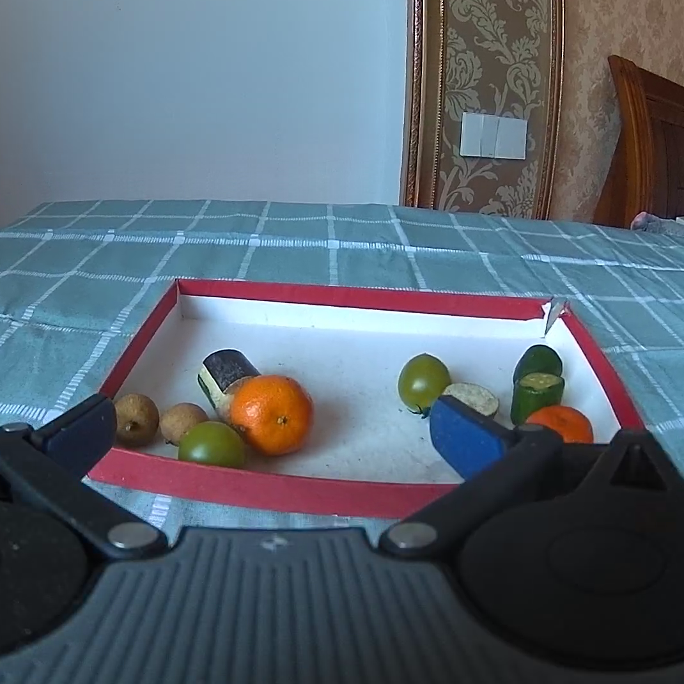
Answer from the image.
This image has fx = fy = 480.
Could you tell me how long the green tomato near 213,444 is in the real world?
Answer: 3.3 centimeters
Point to a red-rimmed tray.
Answer: 352,297
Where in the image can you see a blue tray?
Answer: Blue tray not found
